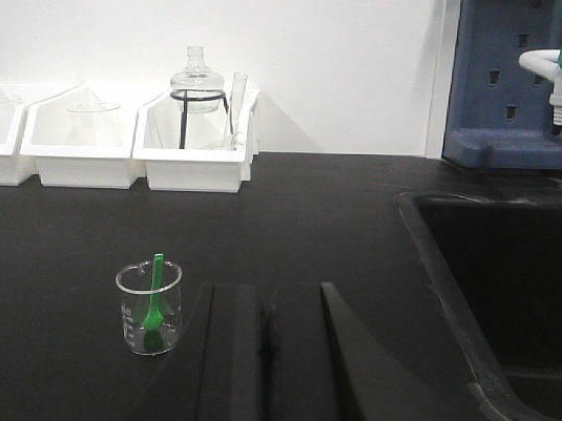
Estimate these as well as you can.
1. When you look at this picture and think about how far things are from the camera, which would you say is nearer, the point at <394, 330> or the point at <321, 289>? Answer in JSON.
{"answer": "point at <321, 289>"}
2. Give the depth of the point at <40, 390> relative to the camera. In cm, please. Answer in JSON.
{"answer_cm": 37.2}
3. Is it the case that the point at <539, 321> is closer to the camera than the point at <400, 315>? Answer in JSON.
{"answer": false}
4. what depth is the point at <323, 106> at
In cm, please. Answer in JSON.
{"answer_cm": 88.5}
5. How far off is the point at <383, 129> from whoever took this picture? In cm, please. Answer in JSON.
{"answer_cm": 89.4}
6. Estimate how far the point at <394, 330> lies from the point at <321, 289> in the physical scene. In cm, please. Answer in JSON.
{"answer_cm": 34.9}
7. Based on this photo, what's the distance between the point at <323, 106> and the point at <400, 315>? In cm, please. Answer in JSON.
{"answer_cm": 50.2}
